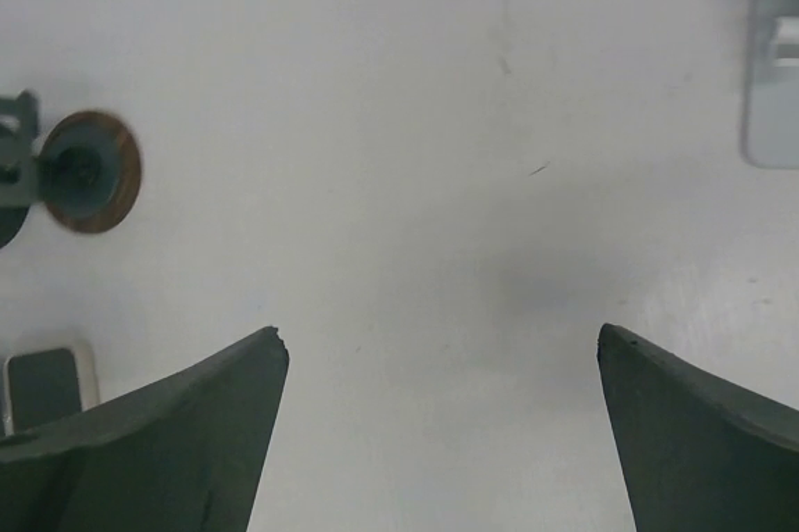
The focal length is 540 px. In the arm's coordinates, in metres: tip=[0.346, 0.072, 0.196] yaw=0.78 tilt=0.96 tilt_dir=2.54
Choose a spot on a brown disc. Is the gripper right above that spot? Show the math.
Brown disc: at (116, 210)
Going straight down, the gripper lands at: (522, 318)
Error right in the picture ≈ -0.297 m
Error up in the picture ≈ 0.076 m
Picture right, in the arm's axes = (cos(yaw), sin(yaw)) = (cos(0.78), sin(0.78)) = (0.711, 0.703)
Picture up, in the arm's axes = (-sin(yaw), cos(yaw)) = (-0.703, 0.711)
Move = error right · picture right + error up · picture up = -0.297 · (0.711, 0.703) + 0.076 · (-0.703, 0.711) = (-0.265, -0.155) m
Target = tip + move = (0.346, 0.072) + (-0.265, -0.155) = (0.081, -0.083) m
Length of the move = √((-0.265)² + (-0.155)²) = 0.307 m
Lined up (within 0.02 m)? 0.307 ≥ 0.02, so no
